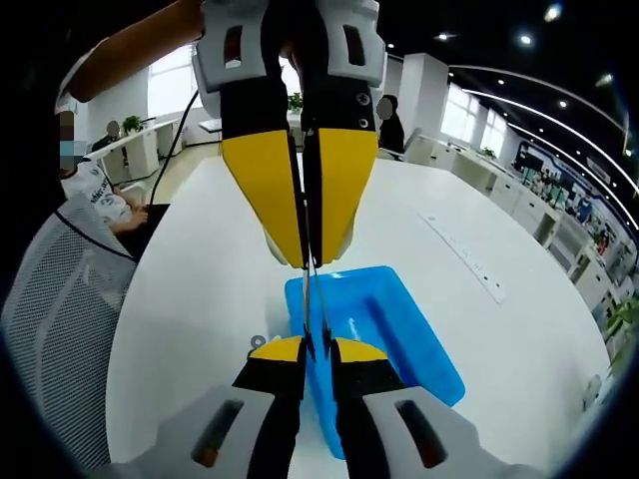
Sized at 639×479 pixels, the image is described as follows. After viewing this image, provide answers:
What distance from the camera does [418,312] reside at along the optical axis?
0.183 metres

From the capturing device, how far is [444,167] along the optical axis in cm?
272.1

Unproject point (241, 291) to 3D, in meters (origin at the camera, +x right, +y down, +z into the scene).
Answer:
(-0.099, 0.059, 0.243)

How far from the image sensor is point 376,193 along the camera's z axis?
53.4cm

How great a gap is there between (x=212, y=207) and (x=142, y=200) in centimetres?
79.9

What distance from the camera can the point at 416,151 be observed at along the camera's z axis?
11.488 feet

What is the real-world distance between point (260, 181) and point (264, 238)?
28.0 cm

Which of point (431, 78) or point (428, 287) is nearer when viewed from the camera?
point (428, 287)

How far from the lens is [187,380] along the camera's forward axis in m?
0.143

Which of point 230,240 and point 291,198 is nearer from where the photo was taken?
point 291,198

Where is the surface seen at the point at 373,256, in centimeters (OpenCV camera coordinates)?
(8.2, 2.1, 32.8)

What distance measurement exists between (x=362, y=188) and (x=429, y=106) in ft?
15.891

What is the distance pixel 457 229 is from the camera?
1.464 ft

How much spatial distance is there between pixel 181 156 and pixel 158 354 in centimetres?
431.9

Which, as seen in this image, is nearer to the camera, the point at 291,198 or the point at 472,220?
the point at 291,198

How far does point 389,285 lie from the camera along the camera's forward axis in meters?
0.226

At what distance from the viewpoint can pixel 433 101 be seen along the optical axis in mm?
3221

